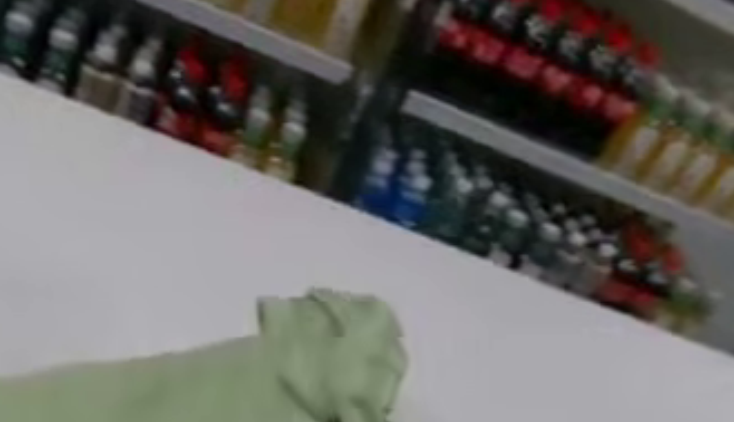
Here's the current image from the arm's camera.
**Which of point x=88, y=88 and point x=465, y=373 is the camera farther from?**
Point x=88, y=88

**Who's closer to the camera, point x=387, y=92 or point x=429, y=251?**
Point x=429, y=251

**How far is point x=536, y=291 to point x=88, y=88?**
~914 mm

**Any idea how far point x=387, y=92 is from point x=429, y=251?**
~654 mm

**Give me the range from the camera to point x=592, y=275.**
~1570 mm

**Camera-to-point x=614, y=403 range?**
~572 mm

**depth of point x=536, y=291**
~673 mm

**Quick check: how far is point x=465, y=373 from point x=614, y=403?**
~143 mm

